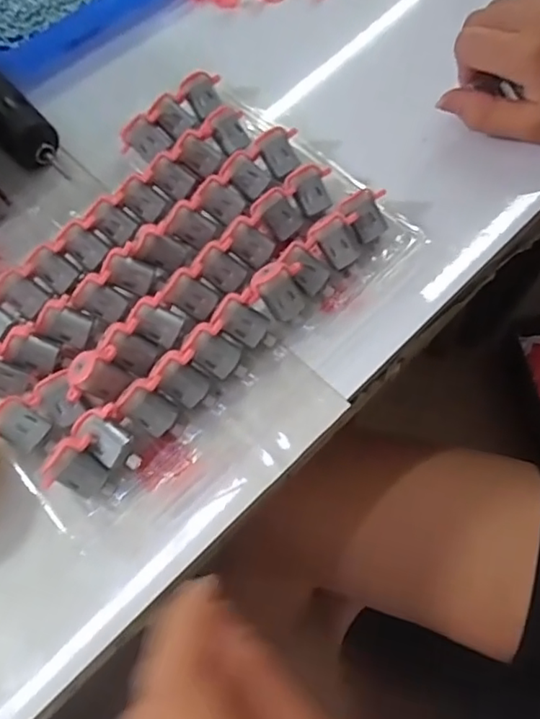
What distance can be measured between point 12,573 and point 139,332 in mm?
135

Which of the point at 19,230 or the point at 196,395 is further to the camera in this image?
the point at 19,230

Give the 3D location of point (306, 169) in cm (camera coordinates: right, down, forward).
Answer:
(2.1, -10.9, 33.3)

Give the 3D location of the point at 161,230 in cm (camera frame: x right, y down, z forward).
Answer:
(-6.0, -7.2, 32.3)

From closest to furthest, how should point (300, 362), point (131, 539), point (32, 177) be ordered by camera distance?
1. point (131, 539)
2. point (300, 362)
3. point (32, 177)

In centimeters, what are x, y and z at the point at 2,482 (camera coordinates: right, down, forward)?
(-13.6, 6.2, 29.3)

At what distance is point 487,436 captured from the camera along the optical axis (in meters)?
1.000

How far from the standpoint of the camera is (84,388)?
0.289 meters

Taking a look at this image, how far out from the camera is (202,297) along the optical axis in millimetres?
314

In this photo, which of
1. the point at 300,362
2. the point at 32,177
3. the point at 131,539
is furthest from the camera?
the point at 32,177

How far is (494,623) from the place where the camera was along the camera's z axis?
37.4 cm

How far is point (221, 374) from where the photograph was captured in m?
0.302

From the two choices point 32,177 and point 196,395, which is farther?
point 32,177

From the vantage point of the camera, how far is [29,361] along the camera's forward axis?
31.0cm

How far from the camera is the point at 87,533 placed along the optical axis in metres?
0.284

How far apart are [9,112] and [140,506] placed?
0.271 m

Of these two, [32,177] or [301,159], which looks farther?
[32,177]

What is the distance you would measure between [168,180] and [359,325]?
144mm

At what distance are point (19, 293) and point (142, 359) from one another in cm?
8.4

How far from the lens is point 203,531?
0.283m

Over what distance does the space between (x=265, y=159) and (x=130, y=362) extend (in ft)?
0.488

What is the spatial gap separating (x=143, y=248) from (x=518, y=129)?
23.1 centimetres

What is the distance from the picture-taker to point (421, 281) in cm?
32.5
